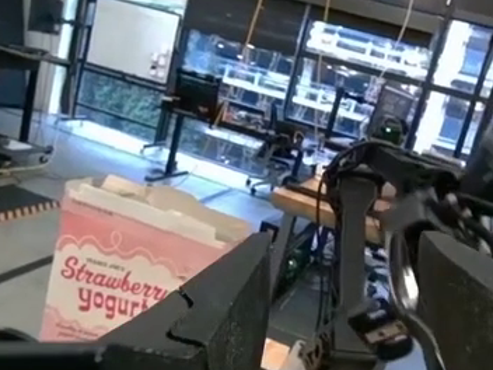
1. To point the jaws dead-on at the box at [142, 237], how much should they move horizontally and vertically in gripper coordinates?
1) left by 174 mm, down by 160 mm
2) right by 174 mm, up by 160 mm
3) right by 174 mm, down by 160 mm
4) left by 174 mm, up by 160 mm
1
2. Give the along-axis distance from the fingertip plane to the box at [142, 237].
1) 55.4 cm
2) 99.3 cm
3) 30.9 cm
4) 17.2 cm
3
